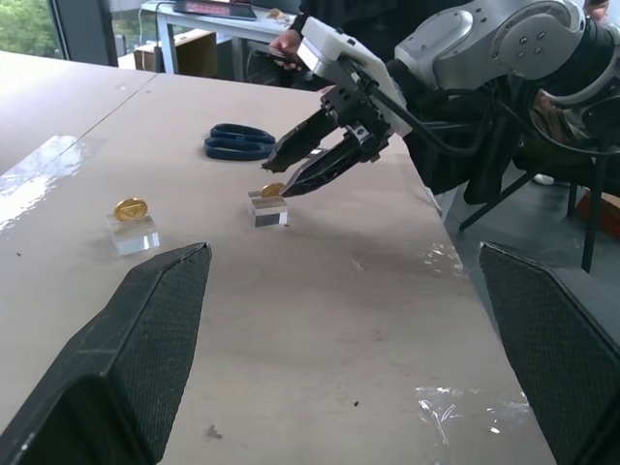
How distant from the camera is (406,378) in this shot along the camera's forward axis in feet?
0.709

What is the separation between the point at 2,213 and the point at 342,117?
0.270m

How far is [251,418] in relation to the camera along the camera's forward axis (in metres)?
0.187

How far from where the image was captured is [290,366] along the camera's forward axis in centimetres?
21.3

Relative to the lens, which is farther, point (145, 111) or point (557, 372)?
point (145, 111)

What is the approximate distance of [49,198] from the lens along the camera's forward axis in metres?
0.315

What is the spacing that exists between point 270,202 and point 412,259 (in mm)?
123

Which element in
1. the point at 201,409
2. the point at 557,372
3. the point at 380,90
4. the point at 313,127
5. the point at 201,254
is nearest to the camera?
the point at 557,372

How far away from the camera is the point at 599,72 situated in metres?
0.274

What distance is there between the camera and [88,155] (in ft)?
1.239

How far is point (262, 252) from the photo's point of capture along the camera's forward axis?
290 millimetres

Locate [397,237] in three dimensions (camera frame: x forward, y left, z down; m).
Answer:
(0.325, -0.074, 0.004)

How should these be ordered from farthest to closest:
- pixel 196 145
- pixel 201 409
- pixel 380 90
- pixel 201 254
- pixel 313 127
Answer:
pixel 196 145 → pixel 313 127 → pixel 380 90 → pixel 201 409 → pixel 201 254

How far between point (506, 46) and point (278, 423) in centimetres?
27.7

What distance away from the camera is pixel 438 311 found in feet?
0.858

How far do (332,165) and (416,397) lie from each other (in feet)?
0.563

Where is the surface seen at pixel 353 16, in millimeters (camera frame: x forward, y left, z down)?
(865, -98, -494)

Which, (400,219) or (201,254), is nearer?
(201,254)

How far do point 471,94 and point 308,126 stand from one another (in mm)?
126

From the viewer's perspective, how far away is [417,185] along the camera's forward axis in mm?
405

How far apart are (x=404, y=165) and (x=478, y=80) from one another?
0.549ft

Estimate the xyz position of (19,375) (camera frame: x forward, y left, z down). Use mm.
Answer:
(191, 147, 72)

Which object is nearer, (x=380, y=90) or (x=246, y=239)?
(x=380, y=90)
